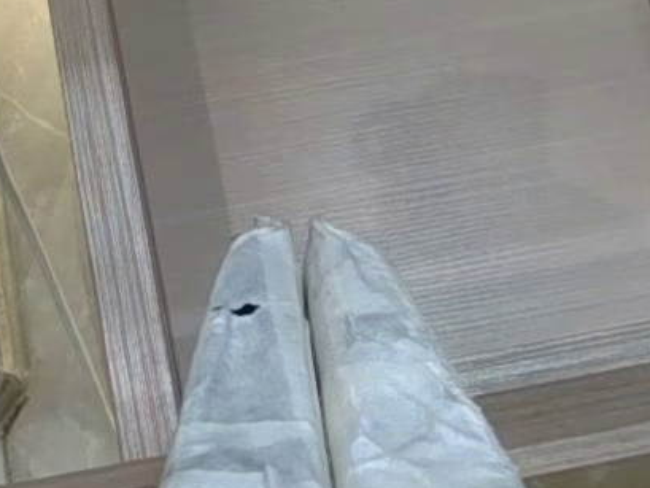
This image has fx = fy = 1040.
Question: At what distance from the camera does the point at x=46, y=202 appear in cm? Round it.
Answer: Its depth is about 67 centimeters.

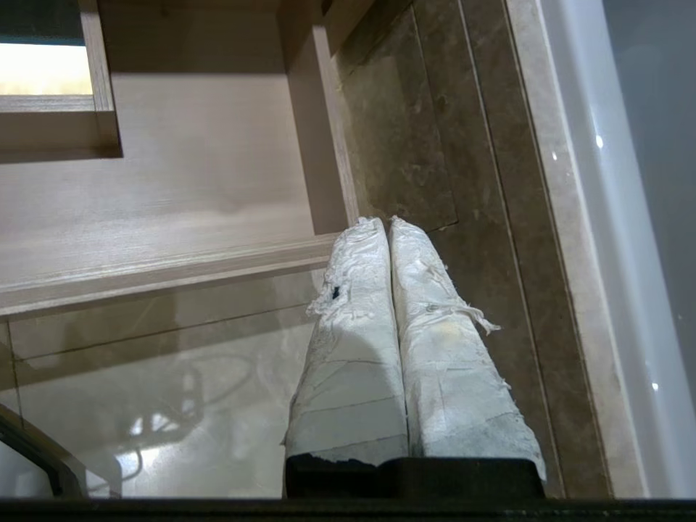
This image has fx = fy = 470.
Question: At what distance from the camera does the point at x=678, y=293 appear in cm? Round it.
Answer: Its depth is about 46 centimeters.

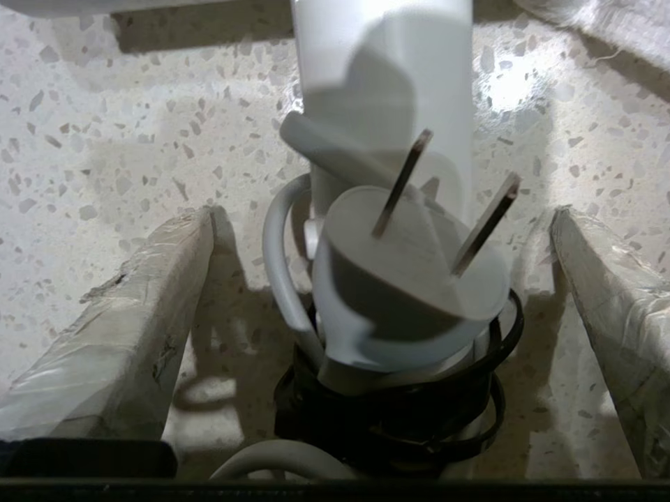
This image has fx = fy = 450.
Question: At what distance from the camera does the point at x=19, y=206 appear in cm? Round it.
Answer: Its depth is about 15 centimeters.

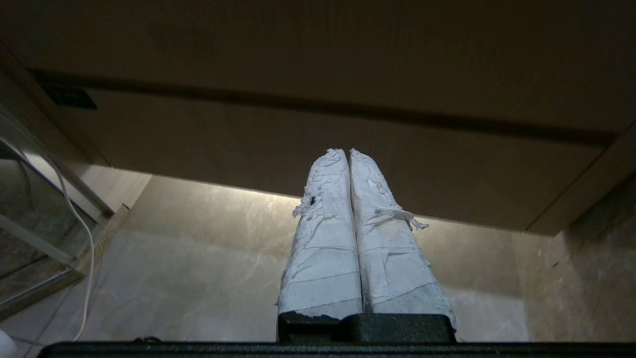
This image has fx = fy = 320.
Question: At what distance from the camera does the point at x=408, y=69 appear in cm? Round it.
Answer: Its depth is about 43 centimeters.

